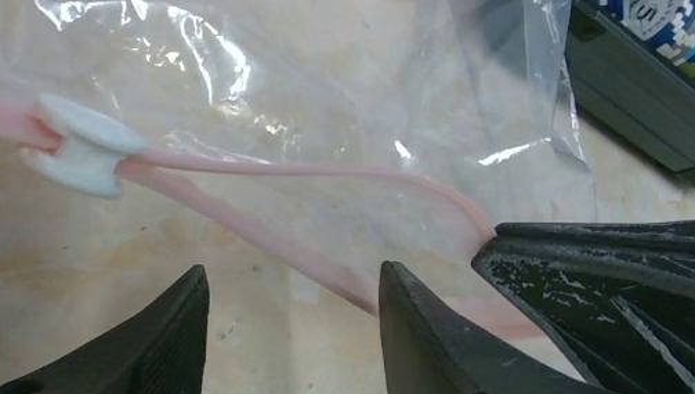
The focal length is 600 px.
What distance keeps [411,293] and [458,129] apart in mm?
170

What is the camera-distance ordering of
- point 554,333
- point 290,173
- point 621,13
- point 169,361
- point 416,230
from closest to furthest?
1. point 169,361
2. point 554,333
3. point 290,173
4. point 416,230
5. point 621,13

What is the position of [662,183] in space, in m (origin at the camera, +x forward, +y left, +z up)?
(0.371, -0.187, 0.008)

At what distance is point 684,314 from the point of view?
0.147 metres

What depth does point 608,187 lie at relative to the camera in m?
0.338

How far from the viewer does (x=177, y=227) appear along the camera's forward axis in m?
0.189

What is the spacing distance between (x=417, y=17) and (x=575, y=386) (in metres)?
0.234

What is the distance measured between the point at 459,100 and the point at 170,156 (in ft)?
0.494

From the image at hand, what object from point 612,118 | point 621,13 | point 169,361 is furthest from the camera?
point 612,118

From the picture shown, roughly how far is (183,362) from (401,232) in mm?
147

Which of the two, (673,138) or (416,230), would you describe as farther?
(673,138)

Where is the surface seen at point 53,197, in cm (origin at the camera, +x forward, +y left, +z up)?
(16.9, 8.7, 0.0)

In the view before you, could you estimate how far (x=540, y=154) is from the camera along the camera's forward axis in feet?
1.016

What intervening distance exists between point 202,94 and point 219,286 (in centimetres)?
6.8

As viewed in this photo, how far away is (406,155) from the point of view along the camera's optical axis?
0.843 feet

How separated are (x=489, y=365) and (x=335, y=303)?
0.435 feet

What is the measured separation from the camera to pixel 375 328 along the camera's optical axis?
0.223 m

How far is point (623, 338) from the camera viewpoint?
0.160 m

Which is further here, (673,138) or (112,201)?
(673,138)

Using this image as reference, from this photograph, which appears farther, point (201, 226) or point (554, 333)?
point (201, 226)

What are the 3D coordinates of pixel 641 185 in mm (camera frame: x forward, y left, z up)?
(358, -168, 6)

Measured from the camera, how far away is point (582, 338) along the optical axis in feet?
0.553

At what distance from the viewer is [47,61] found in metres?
0.179
